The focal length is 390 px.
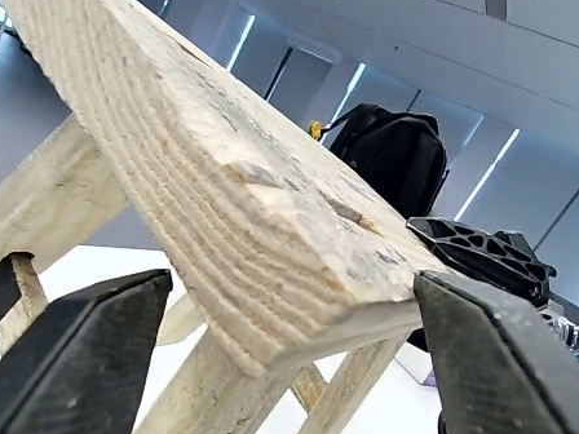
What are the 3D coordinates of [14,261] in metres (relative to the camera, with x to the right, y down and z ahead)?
(-0.110, 0.018, 0.160)

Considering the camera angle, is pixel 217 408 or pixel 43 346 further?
pixel 217 408

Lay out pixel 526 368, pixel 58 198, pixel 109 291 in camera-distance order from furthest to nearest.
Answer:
pixel 58 198
pixel 109 291
pixel 526 368

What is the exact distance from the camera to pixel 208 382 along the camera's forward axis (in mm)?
99

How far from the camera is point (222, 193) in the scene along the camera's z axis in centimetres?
7.5

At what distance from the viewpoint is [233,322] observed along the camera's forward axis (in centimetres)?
7.0

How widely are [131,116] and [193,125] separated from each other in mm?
19

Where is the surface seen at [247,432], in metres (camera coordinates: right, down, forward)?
(-0.013, 0.067, 0.115)

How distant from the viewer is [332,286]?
0.236 feet

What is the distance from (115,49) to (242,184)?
58 mm

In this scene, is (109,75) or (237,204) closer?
(237,204)

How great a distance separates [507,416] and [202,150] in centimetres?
7.1

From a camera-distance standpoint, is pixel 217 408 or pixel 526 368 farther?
pixel 217 408

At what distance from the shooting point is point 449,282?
0.08 metres

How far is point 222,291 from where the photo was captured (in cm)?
7.1

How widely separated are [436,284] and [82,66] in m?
0.11

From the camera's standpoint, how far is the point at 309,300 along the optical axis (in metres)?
0.07

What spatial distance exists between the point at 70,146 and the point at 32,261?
0.06m

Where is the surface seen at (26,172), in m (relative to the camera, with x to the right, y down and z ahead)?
(-0.102, -0.017, 0.159)

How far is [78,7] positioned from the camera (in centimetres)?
11.7

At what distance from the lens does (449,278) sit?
8.5 centimetres

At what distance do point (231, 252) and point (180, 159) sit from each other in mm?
23

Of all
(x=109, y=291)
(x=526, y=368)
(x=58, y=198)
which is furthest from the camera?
(x=58, y=198)
